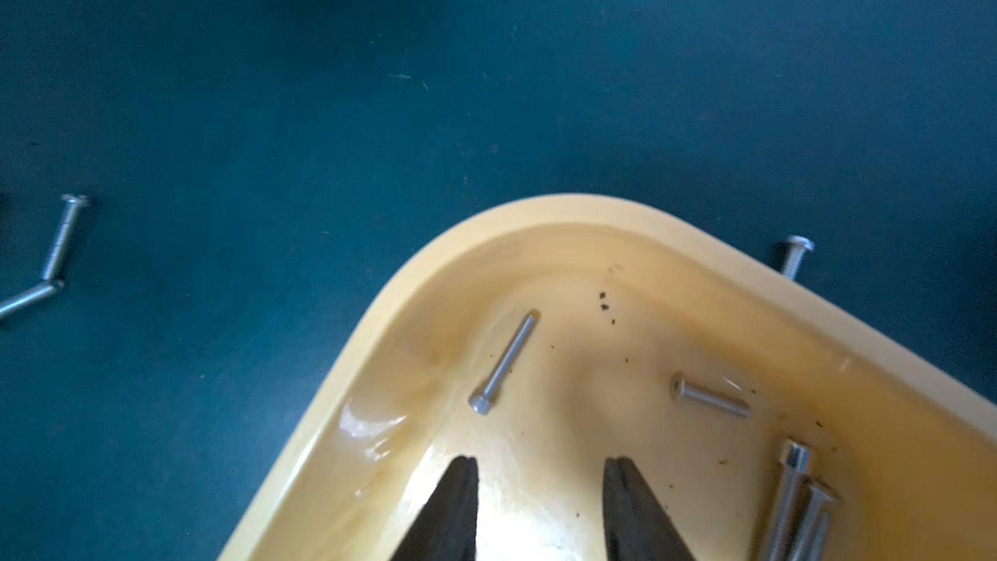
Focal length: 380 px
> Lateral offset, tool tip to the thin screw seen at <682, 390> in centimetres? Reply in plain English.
5.2cm right, more or less.
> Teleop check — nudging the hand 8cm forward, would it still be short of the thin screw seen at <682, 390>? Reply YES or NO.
NO
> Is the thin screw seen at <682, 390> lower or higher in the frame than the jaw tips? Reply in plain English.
In the frame, the thin screw seen at <682, 390> appears higher than the jaw tips.
